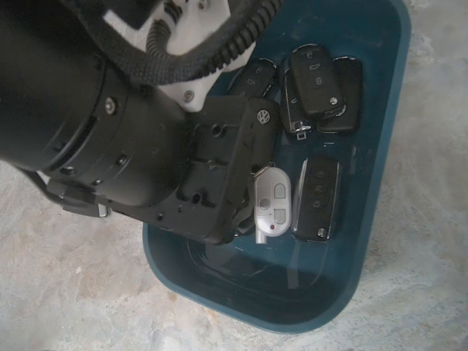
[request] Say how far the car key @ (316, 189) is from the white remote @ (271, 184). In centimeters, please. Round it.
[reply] Around 4 cm, point to point.
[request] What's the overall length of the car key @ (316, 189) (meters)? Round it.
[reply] Best guess, 0.07 m.
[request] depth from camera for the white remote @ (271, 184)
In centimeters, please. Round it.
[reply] It's roughly 24 cm from the lens.
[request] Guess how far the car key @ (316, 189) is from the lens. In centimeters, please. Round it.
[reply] That's 23 cm.
